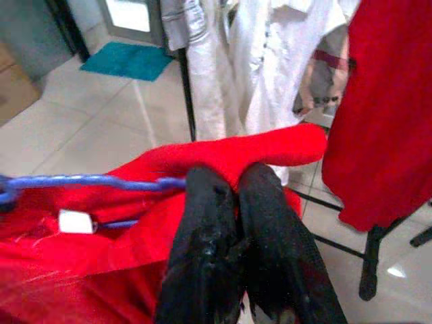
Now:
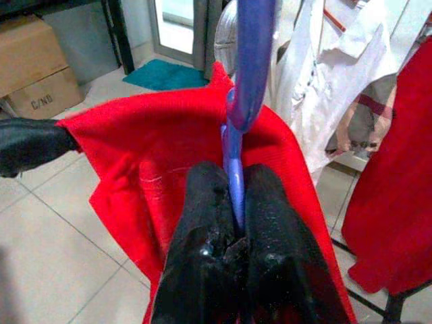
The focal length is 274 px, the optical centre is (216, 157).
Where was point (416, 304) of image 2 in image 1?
[390, 243]
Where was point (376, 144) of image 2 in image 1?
[338, 97]
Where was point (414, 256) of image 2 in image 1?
[384, 199]
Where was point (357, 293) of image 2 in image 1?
[340, 241]
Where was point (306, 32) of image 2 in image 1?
out of view
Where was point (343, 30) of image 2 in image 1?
out of view
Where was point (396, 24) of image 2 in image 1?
out of view
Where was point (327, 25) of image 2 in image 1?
out of view
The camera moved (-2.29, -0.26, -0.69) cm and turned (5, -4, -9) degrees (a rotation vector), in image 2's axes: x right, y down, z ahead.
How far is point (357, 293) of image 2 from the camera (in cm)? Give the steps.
In image 1: (340, 241)
Lens distortion: small
Corrected for the turn = (340, 241) rotated by (-5, 4, 9) degrees = (351, 293)
Shift in x = 351 - 357 = -6 px, too small to triangulate
Estimated depth: about 87.7 cm
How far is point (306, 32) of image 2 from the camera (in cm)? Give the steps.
In image 1: out of view, so can't triangulate
Estimated depth: about 56.0 cm
